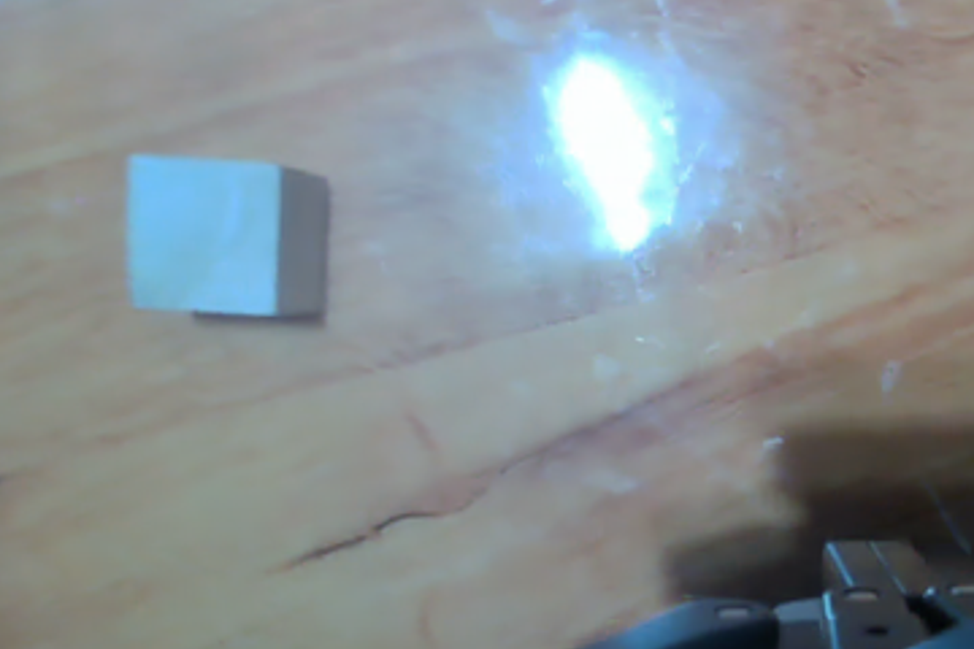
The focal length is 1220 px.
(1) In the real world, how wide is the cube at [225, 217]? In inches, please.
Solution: About 2.5 in, judging by the image.
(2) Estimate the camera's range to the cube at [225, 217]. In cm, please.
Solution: Close to 38.7 cm.
